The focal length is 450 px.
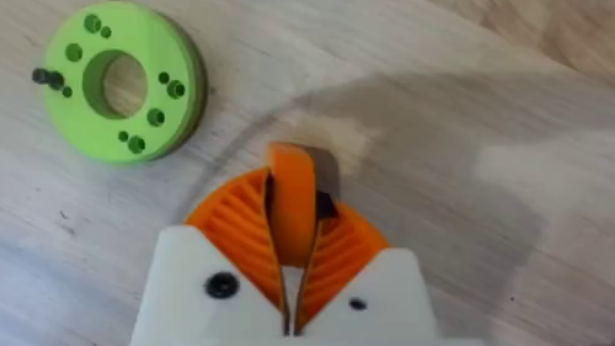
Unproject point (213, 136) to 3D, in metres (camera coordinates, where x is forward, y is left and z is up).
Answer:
(0.258, 0.055, 0.021)

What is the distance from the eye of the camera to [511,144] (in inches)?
9.70

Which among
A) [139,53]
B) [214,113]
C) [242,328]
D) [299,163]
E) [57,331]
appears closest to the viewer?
[242,328]

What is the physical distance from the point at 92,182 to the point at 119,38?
0.089 meters

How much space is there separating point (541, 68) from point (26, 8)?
0.951 ft

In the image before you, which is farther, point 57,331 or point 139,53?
point 57,331

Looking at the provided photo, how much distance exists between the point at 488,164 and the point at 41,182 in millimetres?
263

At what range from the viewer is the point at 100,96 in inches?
9.95

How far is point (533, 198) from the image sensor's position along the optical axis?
0.249m

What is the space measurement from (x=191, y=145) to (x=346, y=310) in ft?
0.520

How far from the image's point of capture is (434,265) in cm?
25.8

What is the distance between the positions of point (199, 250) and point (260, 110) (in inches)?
4.70

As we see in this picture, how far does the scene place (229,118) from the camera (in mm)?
256

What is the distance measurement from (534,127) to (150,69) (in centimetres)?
20.6

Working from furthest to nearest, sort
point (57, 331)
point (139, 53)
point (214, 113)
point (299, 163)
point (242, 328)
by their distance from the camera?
1. point (57, 331)
2. point (214, 113)
3. point (139, 53)
4. point (299, 163)
5. point (242, 328)

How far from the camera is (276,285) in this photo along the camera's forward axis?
14.5cm

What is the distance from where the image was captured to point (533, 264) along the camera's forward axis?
25.4cm

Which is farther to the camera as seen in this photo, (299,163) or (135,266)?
(135,266)

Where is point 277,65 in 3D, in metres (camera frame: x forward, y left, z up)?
(0.250, 0.017, 0.060)

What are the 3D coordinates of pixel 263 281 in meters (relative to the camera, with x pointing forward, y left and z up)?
(0.147, 0.014, -0.036)

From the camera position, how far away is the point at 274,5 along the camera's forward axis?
9.66 inches

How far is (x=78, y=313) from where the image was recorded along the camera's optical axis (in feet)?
0.918
